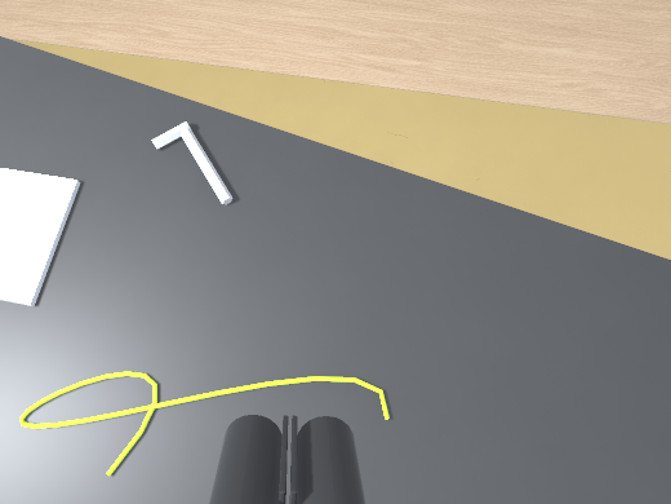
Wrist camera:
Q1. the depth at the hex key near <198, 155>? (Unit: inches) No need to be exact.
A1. approx. 15 in

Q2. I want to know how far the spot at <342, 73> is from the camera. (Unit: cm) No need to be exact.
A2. approx. 154 cm

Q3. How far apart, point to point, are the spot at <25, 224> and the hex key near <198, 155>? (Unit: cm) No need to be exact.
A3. approx. 13 cm

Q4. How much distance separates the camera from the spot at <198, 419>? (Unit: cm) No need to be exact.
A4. approx. 32 cm

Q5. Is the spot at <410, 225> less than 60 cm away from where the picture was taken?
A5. yep

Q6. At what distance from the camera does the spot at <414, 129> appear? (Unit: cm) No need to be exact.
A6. approx. 38 cm

